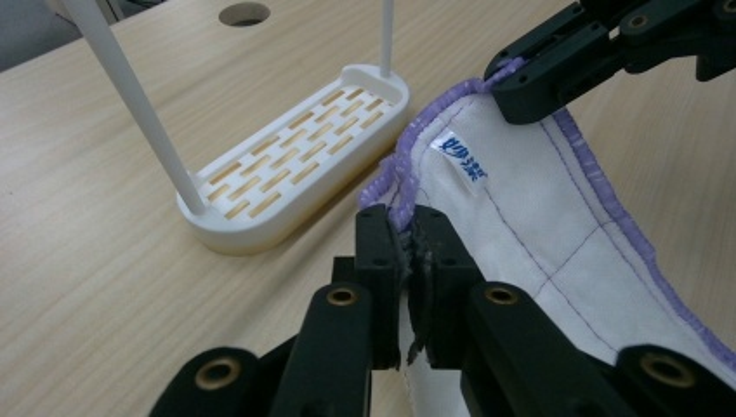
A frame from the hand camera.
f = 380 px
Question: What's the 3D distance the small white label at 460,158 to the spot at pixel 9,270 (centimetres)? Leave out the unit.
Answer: 23.8

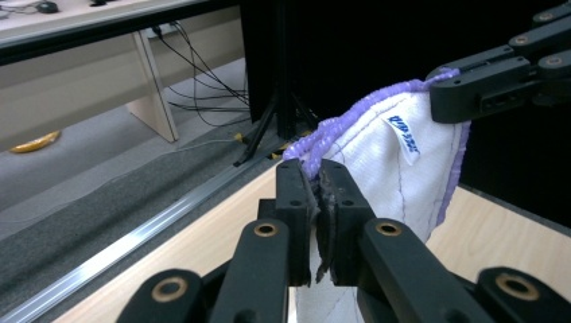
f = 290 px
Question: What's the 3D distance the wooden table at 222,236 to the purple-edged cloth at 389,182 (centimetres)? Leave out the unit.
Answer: 35.4

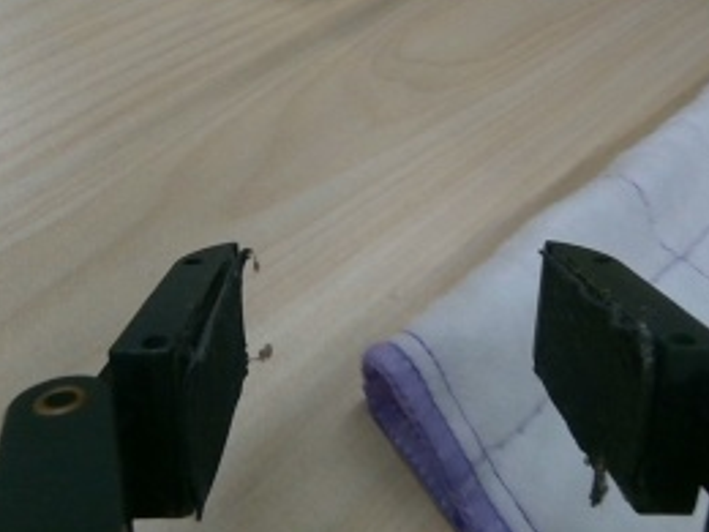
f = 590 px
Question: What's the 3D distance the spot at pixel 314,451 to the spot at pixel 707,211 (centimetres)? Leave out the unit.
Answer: 12.9

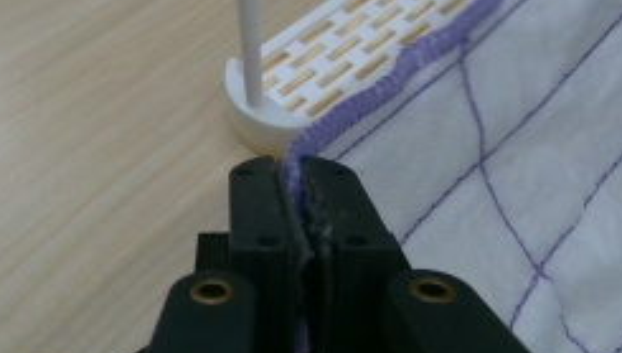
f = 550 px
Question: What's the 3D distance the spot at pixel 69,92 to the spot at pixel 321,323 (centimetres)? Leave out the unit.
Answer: 23.6

